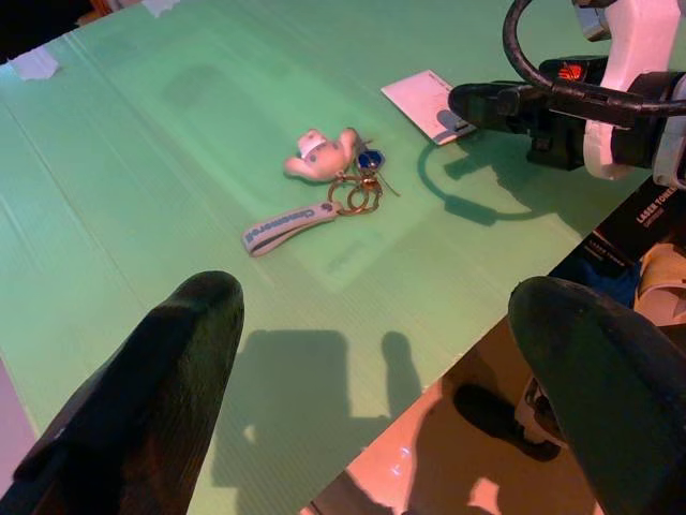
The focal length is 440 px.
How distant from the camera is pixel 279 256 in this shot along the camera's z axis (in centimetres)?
28.5

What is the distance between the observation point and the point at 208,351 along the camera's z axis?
0.079m

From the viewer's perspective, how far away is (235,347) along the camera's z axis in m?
0.098

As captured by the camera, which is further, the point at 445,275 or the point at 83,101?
the point at 83,101

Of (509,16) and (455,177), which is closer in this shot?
(509,16)

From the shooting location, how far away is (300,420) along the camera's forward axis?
0.773ft

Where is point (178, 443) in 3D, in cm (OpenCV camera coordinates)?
(-2.6, 2.8, 6.7)

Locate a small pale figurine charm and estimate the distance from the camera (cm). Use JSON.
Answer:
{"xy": [319, 151], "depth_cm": 29.7}

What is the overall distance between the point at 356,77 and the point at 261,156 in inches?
4.60

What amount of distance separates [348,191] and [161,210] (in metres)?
0.134

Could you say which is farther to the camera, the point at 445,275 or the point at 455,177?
the point at 455,177

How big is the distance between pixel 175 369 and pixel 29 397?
0.789 feet

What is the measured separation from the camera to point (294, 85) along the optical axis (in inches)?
14.60

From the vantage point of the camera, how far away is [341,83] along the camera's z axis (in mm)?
371

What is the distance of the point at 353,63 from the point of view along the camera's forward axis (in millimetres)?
384

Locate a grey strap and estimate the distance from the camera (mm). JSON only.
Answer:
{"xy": [288, 227], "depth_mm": 281}

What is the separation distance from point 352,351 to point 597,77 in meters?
0.199

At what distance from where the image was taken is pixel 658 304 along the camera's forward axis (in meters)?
0.852

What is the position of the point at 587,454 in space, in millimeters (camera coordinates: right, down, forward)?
(42, 34, 74)
